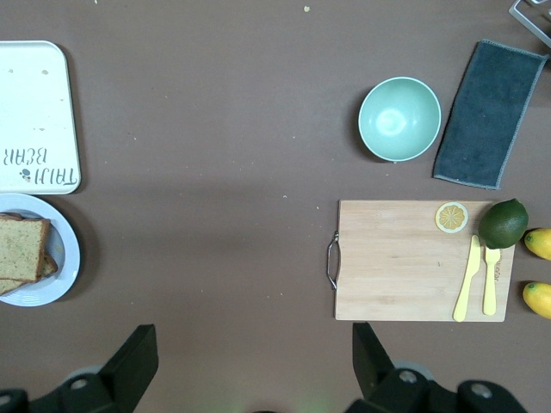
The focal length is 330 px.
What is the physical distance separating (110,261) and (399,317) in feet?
1.875

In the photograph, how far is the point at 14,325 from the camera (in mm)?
680

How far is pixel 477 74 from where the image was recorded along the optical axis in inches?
22.22

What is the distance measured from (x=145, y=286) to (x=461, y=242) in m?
0.608

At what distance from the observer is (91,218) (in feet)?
2.077

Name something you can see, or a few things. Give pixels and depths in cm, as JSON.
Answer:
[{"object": "plate", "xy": [52, 288], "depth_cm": 63.1}]

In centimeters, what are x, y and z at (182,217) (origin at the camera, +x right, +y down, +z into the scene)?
(-17.8, 1.8, 62.8)

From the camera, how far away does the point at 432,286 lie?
0.629 metres

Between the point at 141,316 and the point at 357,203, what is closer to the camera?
the point at 357,203

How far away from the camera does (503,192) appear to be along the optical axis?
23.91 inches

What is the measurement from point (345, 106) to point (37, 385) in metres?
0.850

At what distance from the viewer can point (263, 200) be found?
61.8 cm

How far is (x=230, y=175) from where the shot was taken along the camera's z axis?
61.1 cm

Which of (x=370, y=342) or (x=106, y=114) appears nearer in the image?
(x=370, y=342)

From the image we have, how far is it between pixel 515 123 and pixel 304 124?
370 mm

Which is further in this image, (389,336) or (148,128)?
(389,336)

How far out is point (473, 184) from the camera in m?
0.601

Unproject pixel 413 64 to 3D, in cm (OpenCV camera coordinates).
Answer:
(23.5, -24.7, 57.0)
